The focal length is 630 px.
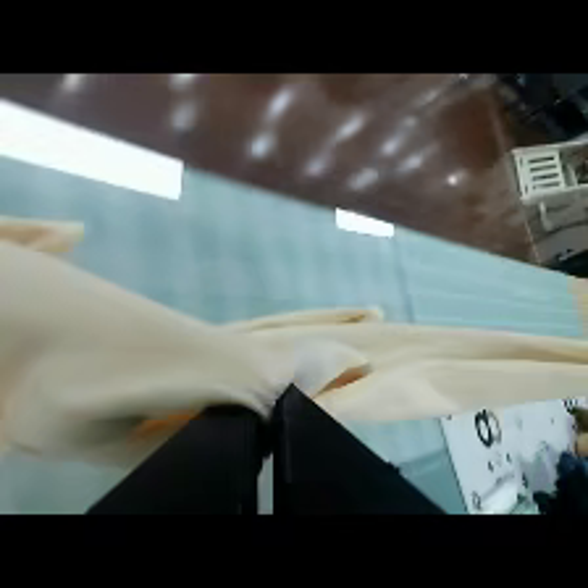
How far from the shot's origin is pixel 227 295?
2.392ft

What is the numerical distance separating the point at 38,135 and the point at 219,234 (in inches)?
9.13

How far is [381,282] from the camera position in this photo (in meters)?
0.995

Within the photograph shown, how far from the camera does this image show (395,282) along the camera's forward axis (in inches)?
40.39

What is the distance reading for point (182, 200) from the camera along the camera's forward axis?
71.5 cm

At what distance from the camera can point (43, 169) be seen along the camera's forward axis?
23.19 inches

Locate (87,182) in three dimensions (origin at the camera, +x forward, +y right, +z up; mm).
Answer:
(622, -184, 120)

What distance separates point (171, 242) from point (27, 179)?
0.171m

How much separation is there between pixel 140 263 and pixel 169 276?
0.038 meters

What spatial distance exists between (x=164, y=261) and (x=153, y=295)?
48 mm

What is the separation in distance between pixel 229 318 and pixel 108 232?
0.171 m

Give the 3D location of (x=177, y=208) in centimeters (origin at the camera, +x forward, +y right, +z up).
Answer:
(70.5, -10.8, 10.7)

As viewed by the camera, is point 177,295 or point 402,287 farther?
point 402,287

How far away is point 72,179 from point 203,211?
17.2 cm

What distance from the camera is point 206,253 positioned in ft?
2.389

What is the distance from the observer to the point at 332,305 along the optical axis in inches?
34.33

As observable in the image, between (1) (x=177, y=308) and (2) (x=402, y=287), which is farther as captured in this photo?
(2) (x=402, y=287)

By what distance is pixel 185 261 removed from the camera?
699 millimetres

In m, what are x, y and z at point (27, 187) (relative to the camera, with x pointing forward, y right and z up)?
(0.564, -0.220, 0.104)

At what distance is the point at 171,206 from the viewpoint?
0.698m
